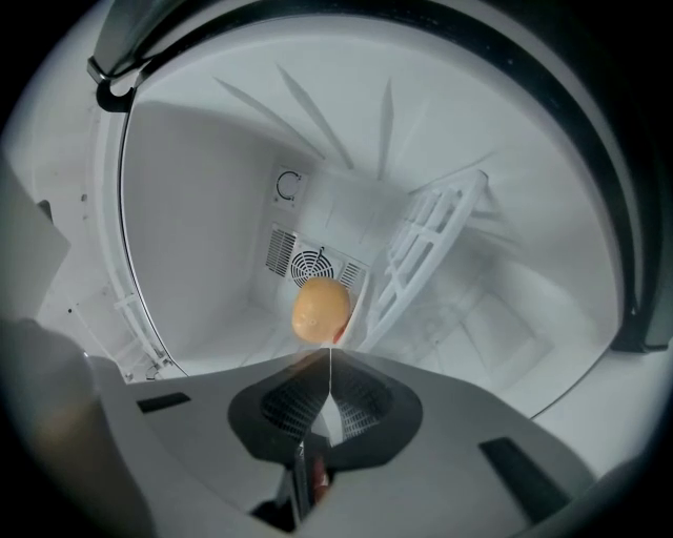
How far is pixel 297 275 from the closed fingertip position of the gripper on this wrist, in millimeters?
191

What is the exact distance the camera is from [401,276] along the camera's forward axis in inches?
3.83

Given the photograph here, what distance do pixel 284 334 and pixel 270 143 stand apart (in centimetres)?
35.5

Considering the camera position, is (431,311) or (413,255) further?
(431,311)

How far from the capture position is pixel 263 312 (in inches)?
13.72

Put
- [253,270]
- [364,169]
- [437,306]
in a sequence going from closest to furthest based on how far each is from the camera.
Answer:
[364,169] → [437,306] → [253,270]

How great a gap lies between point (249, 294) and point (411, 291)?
1.171 feet

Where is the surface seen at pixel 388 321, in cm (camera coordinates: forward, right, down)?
(8.3, 3.0, 2.8)

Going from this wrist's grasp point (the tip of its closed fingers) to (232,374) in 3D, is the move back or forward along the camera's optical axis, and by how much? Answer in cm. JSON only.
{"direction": "back", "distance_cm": 4.4}

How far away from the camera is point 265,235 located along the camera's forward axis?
0.892 ft

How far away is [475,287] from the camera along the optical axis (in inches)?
7.80

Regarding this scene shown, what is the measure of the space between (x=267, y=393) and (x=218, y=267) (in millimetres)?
239

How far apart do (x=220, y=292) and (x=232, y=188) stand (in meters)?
0.18

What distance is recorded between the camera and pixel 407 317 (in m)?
0.27

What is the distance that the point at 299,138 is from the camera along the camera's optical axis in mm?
117

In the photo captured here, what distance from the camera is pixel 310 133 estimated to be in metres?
0.10

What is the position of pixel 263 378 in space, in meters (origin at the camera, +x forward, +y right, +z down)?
(0.063, -0.034, 0.051)

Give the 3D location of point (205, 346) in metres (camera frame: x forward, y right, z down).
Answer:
(0.233, -0.242, 0.142)

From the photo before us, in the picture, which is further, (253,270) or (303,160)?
(253,270)

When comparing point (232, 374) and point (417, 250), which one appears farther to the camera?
point (417, 250)

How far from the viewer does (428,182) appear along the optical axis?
0.10 m

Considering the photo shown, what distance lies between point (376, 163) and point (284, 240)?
19.9 centimetres

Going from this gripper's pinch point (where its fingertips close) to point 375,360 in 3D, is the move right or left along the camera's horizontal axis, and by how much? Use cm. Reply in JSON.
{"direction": "right", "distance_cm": 3.2}

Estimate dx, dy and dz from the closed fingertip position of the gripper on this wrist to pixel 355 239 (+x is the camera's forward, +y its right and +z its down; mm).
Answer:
(131, 39, -101)

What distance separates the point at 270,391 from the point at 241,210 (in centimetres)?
24.1

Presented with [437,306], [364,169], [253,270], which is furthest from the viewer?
[253,270]

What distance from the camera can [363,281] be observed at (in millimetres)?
259
